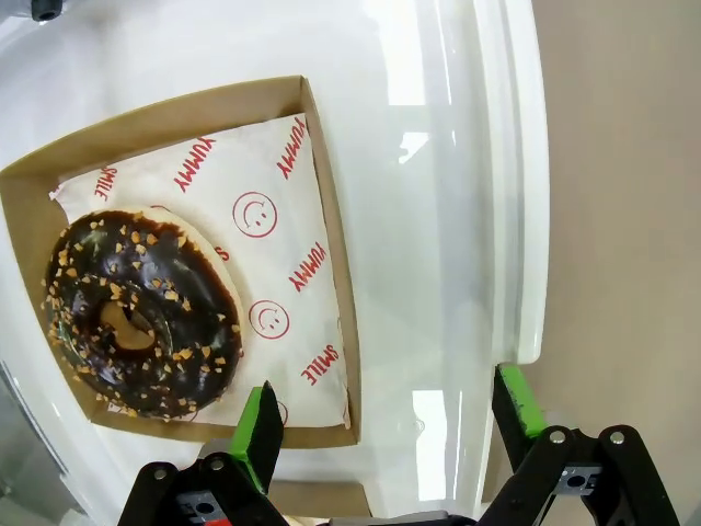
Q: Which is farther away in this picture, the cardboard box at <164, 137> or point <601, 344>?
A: Point <601, 344>
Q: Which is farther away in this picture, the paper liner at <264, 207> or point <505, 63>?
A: The paper liner at <264, 207>
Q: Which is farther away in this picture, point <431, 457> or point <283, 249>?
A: Point <431, 457>
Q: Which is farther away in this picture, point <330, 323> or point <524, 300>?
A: Point <330, 323>
